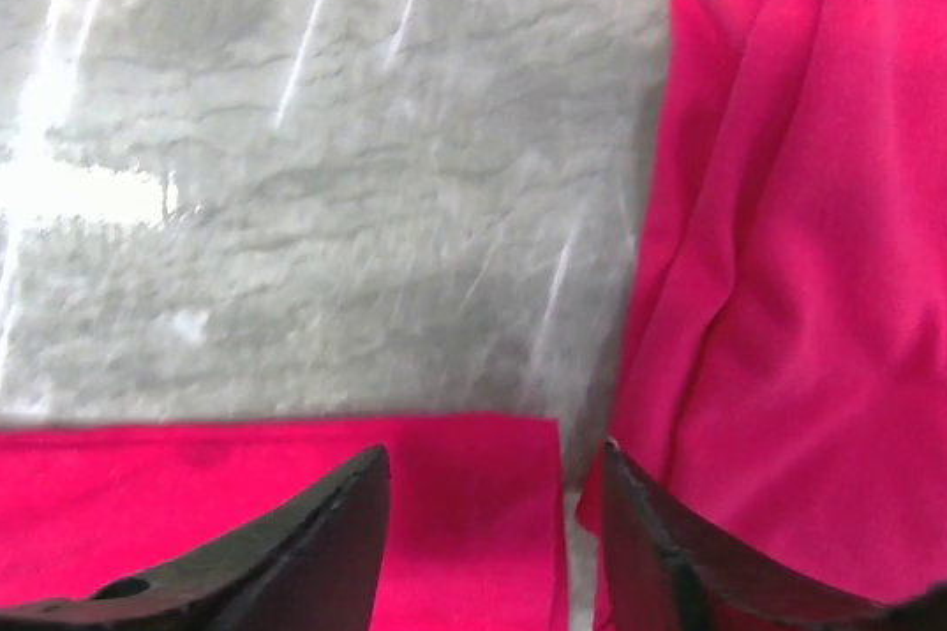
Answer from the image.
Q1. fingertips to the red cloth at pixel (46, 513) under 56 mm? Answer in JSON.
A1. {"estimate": false}

